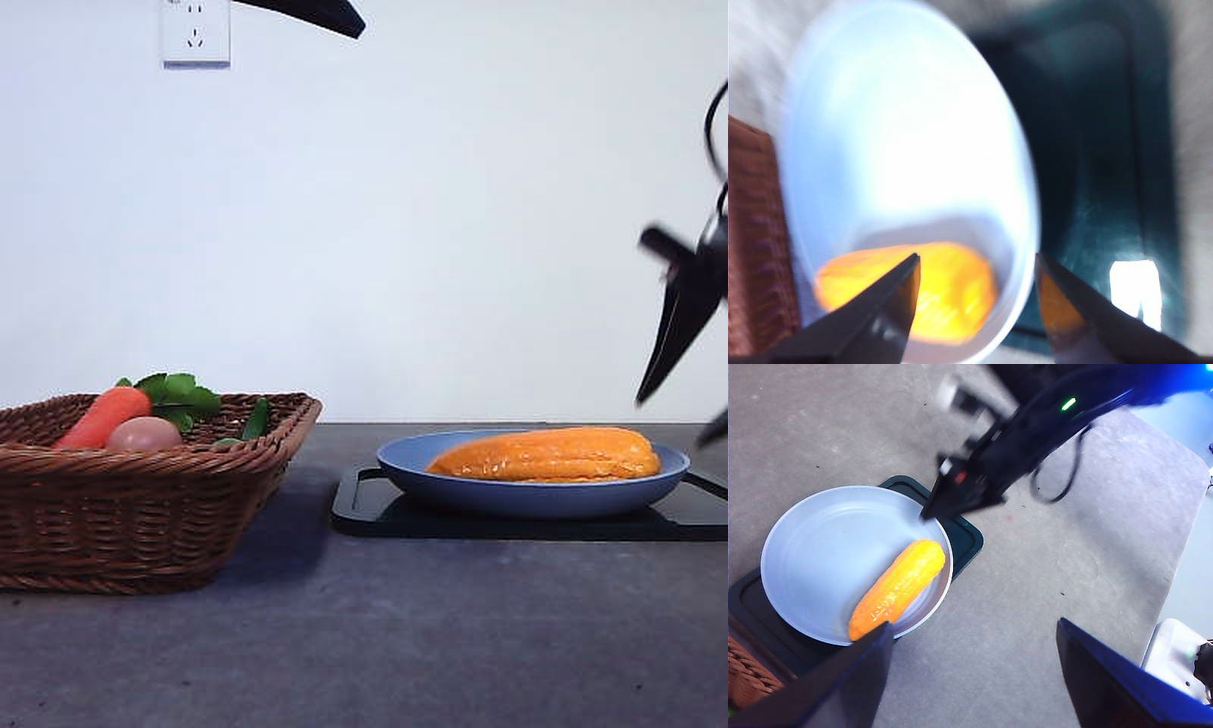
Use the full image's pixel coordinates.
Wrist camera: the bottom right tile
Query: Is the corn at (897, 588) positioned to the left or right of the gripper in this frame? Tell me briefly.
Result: The corn at (897, 588) lies to the gripper's left.
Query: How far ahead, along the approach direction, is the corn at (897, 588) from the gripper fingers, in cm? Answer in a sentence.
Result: The fingertips would draw even with the corn at (897, 588) after a forward move of 21.5 centimeters.
